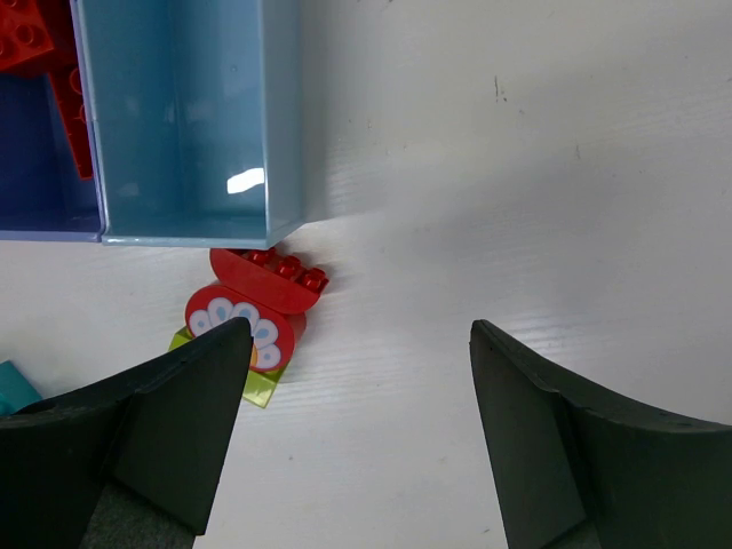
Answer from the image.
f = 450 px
Checking: how far is the periwinkle bin @ x=34, y=183 from my camera right now? In metres, please. Just the number.
0.241

camera to the light blue bin @ x=183, y=114 longer than camera to pixel x=89, y=370? Reply YES or NO.
NO.

depth of pixel x=172, y=178
In metres, please. Just the number.
0.243

Is pixel x=355, y=145 nearer the camera than pixel x=412, y=460, or is it the reverse?
pixel x=355, y=145

Estimate the distance that separates pixel x=355, y=145 and the light blue bin @ x=183, y=114. In metres, please. Just the number.
0.097

How much distance separates the camera from pixel x=211, y=237? In metres, please. Just the number.
0.194

please estimate depth for pixel x=87, y=285
In metres, please. Just the number.
0.277

